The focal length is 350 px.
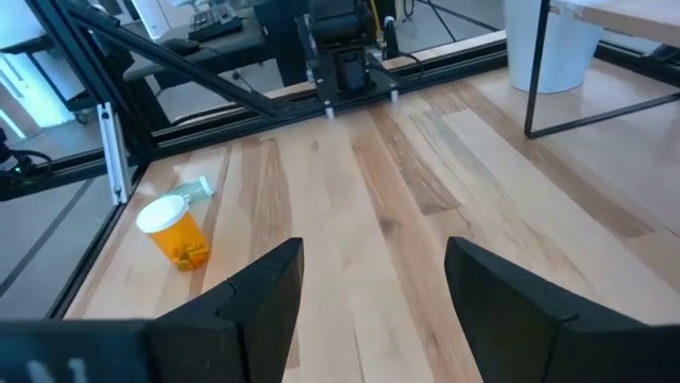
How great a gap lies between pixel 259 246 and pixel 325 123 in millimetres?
256

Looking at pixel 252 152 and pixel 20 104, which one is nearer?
pixel 252 152

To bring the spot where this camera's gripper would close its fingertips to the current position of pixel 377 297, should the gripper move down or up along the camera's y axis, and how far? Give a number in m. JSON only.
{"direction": "down", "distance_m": 0.065}

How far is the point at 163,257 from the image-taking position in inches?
14.48

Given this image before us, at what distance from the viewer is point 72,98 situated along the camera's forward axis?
324.3cm

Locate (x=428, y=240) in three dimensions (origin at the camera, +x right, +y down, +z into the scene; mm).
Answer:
(76, 43, 312)

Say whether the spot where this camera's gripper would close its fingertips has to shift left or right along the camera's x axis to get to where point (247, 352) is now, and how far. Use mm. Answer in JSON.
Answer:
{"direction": "left", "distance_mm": 28}

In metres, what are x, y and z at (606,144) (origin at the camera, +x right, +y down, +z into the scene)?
(0.279, -0.053, 0.364)

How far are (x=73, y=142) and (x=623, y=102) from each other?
3.834 metres

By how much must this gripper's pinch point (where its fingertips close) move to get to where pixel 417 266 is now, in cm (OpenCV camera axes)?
(5.1, 4.4, 18.3)

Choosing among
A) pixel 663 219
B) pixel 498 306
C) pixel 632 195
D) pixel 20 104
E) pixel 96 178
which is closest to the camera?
pixel 498 306

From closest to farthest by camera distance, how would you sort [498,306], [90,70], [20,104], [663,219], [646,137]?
1. [498,306]
2. [663,219]
3. [646,137]
4. [90,70]
5. [20,104]

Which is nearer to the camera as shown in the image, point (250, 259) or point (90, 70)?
point (250, 259)

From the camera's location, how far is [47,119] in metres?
3.339

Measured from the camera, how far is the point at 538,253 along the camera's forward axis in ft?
0.909

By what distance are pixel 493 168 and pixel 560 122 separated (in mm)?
122

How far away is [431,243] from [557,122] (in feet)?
0.804

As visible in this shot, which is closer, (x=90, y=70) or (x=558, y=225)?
(x=558, y=225)

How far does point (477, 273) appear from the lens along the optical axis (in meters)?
0.085

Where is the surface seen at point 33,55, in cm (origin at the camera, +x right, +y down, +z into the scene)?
(-276.5, -121.8, 301.6)

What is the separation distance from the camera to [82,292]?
1.155ft

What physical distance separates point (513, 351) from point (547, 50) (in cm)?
47.4

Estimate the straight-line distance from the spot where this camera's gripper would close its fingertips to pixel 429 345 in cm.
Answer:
16.3

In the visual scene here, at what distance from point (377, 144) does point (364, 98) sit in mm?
123

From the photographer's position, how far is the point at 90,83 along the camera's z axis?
480mm

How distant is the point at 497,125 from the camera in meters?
0.437

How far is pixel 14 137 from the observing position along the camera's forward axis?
10.610 feet
